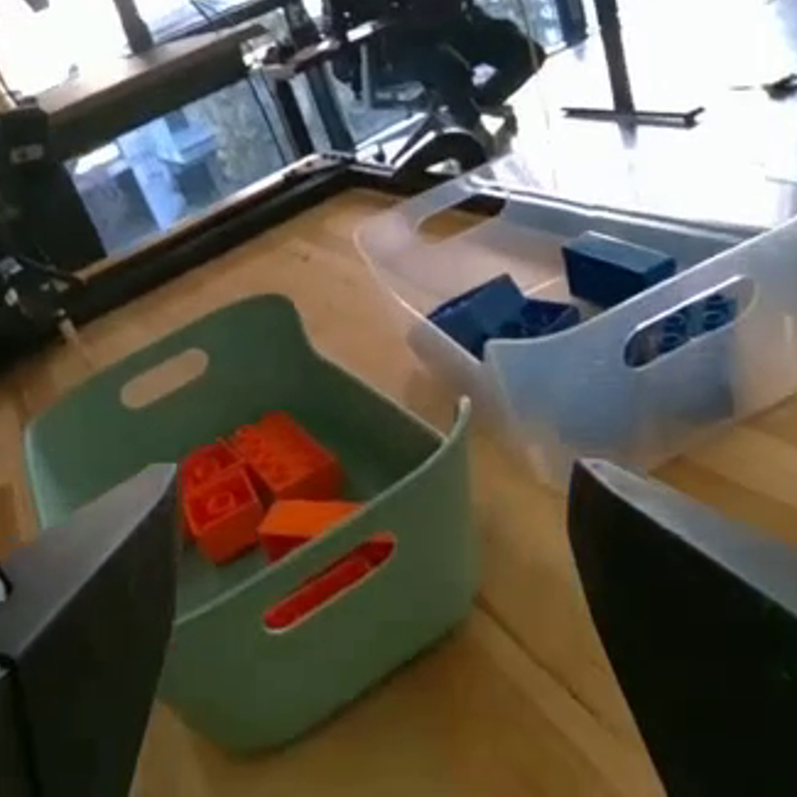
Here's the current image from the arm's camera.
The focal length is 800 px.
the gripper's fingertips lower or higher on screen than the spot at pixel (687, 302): lower
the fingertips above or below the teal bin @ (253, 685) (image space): above
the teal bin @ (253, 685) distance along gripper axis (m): 0.10
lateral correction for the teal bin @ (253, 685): left
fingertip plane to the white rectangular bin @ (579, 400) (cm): 18
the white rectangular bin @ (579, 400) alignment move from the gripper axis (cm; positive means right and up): (9, -6)
